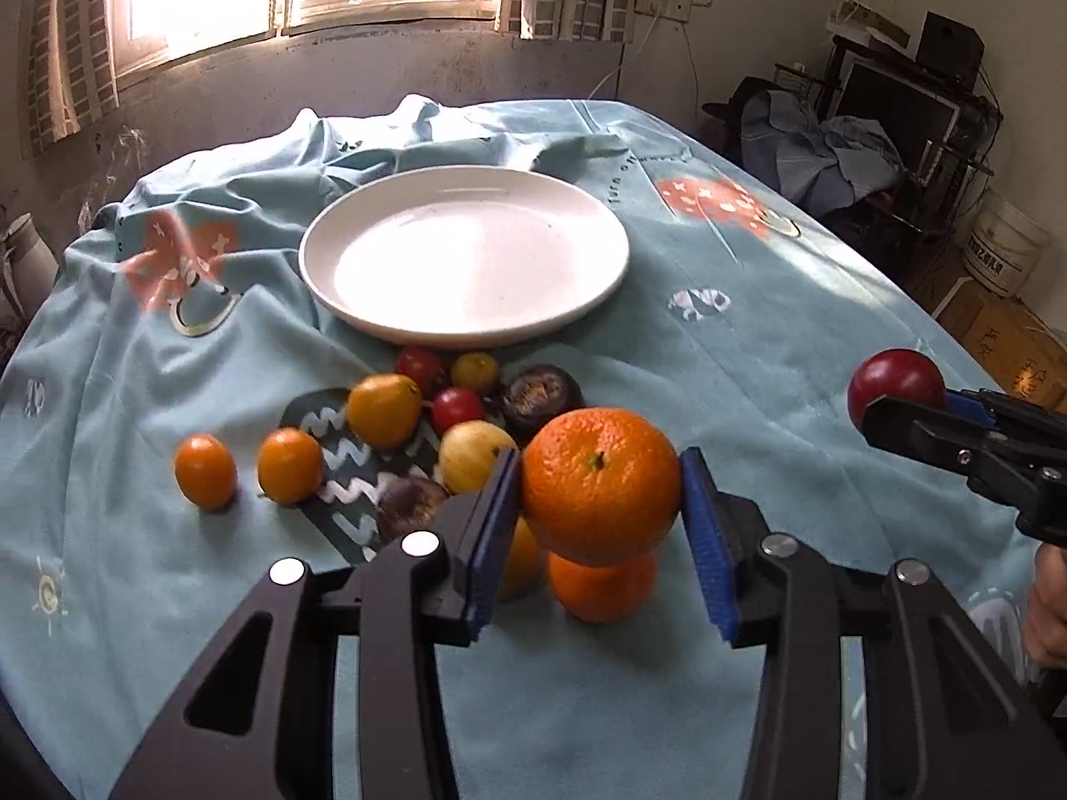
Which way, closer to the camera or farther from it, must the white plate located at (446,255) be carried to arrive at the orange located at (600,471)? closer
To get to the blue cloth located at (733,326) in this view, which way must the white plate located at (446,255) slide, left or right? right
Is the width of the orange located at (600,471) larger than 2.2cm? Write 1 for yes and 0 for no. 1
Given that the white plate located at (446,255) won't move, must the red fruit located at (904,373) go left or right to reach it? left
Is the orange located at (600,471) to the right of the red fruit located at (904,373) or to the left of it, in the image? left
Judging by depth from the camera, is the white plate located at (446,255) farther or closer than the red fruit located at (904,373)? farther
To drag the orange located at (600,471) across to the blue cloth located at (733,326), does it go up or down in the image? up
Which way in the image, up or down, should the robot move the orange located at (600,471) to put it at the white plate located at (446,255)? up
